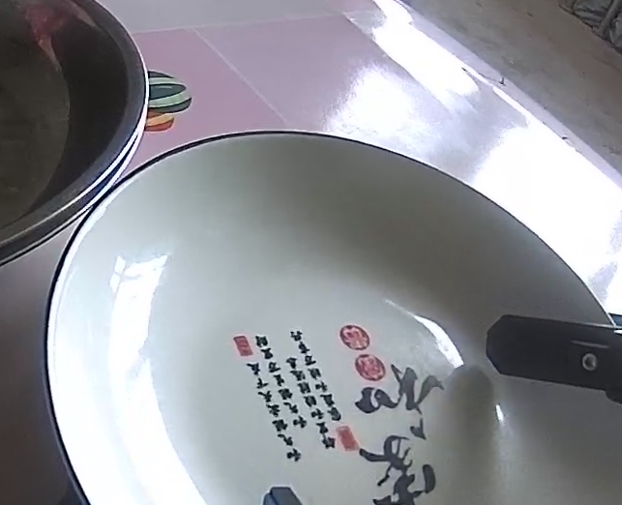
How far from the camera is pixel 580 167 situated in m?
0.377

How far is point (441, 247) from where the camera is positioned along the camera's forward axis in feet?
0.744

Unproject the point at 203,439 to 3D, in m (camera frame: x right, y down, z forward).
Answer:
(-0.026, 0.045, 0.170)

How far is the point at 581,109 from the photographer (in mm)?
1716

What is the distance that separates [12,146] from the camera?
0.755 feet

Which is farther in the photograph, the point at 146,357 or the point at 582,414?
the point at 582,414

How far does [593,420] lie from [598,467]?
1.5 cm

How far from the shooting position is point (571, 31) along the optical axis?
7.066ft

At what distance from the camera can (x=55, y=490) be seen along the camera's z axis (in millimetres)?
159

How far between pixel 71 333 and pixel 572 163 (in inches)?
11.88

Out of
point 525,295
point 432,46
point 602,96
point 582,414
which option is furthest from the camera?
point 602,96

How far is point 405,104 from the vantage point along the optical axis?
34.8 cm

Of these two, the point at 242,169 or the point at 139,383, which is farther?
the point at 242,169

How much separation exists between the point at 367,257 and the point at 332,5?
232 millimetres

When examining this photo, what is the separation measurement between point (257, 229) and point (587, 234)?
0.192m

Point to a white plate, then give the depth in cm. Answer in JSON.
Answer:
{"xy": [331, 372], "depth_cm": 19.7}

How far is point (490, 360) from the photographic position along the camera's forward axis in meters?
0.211

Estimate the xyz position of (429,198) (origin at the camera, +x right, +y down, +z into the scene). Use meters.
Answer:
(0.038, -0.017, 0.229)
